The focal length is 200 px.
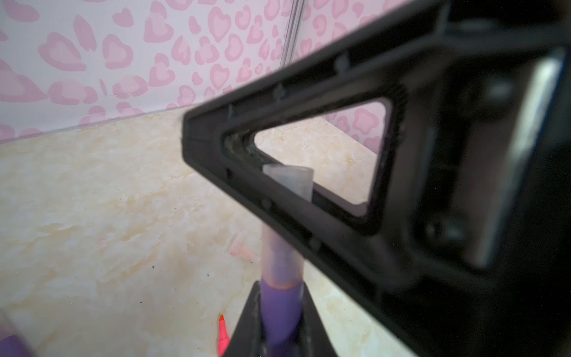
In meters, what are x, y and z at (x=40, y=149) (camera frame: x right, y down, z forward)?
(-0.446, -0.051, 0.375)

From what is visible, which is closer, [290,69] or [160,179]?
[290,69]

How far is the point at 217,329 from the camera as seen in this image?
0.840ft

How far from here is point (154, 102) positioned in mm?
548

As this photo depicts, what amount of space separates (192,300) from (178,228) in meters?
0.110

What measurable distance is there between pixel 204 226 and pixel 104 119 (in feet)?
1.255

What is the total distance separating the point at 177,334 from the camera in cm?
24.4

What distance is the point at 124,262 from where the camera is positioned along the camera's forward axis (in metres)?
0.282

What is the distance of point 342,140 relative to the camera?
659 mm

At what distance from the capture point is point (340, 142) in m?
0.649

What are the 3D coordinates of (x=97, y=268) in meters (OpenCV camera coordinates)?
(-0.243, 0.114, 0.270)

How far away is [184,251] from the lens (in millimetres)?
312

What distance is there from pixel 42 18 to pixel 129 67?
5.38 inches

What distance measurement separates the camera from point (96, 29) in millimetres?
397

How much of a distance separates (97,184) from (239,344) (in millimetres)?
429

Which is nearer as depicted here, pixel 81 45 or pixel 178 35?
pixel 81 45

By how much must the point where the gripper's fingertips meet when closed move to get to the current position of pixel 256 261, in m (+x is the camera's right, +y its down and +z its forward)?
(-0.034, 0.077, 0.233)

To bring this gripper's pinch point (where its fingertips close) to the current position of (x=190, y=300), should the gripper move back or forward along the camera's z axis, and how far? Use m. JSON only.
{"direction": "forward", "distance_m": 0.176}

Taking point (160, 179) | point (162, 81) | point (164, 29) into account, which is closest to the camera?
point (160, 179)

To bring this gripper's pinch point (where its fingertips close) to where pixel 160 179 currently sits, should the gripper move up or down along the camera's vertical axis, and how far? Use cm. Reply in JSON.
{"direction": "up", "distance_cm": 4.9}

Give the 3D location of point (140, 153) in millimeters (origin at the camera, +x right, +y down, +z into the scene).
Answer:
(-291, -50, 424)

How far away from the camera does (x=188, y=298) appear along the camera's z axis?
0.892 ft

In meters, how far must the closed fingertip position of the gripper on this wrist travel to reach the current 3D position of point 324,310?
0.257

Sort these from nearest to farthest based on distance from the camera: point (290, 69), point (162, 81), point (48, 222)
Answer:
point (290, 69) → point (48, 222) → point (162, 81)

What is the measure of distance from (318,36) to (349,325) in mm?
778

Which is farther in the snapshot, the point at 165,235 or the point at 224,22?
the point at 224,22

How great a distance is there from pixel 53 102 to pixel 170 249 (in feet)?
1.310
